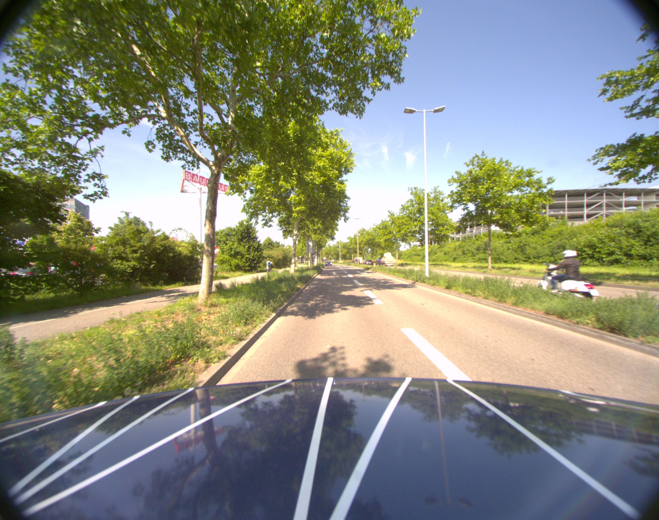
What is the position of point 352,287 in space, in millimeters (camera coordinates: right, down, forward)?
(1204, 1423, 13029)

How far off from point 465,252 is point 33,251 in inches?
2104

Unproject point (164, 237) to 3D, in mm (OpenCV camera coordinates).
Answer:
(-9825, -1467, 13684)

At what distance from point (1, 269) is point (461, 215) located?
2934 cm

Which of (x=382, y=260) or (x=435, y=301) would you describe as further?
(x=382, y=260)

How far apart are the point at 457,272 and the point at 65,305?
26.9 metres

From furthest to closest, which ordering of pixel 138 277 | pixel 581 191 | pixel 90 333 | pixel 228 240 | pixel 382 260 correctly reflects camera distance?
pixel 581 191, pixel 382 260, pixel 228 240, pixel 138 277, pixel 90 333

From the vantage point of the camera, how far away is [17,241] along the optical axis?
7189mm

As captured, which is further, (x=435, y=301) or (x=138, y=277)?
(x=138, y=277)

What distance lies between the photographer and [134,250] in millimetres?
12264

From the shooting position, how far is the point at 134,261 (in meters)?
12.5

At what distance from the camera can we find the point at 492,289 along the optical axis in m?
7.14

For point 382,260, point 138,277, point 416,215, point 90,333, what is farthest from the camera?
point 382,260

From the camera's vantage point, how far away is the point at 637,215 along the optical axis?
22412 mm

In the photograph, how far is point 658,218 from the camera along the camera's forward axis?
20616mm

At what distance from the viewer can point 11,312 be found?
6.91 meters

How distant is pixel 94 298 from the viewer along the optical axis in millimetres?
9770

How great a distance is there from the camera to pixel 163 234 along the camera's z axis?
1434cm

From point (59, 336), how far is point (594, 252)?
36212 mm

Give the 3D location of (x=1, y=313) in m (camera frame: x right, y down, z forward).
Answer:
(-9.30, 1.43, 6.53)

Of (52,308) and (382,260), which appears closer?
(52,308)

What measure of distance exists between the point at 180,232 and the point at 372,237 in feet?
177

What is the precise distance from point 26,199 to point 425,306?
511 inches
